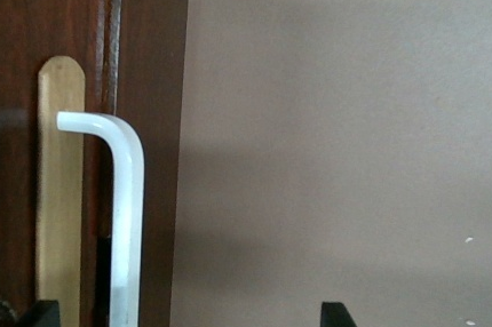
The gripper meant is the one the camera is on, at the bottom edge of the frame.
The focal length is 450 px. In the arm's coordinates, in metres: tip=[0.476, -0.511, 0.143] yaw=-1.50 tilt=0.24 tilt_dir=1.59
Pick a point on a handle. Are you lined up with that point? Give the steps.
Handle: pixel (126, 255)
Going straight down, the gripper lands at: (255, 228)
Offset right in the picture ≈ -0.024 m
Offset up in the picture ≈ 0.025 m (measured in the arm's xy plane; from this camera angle, the point appears below the landing spot)
Picture right, in the arm's axes = (cos(yaw), sin(yaw)) = (cos(-1.50), sin(-1.50)) = (0.071, -0.997)
Picture up, in the arm's axes = (-sin(yaw), cos(yaw)) = (0.997, 0.071)
Move = offset right × picture right + offset up × picture up = -0.024 × (0.071, -0.997) + 0.025 × (0.997, 0.071) = (0.023, 0.026) m
Goal = tip + move = (0.476, -0.511) + (0.023, 0.026) = (0.499, -0.485) m
Distance to move = √(0.023² + 0.026²) = 0.035 m
Lined up (within 0.02 m)? 0.035 ≥ 0.02, so no
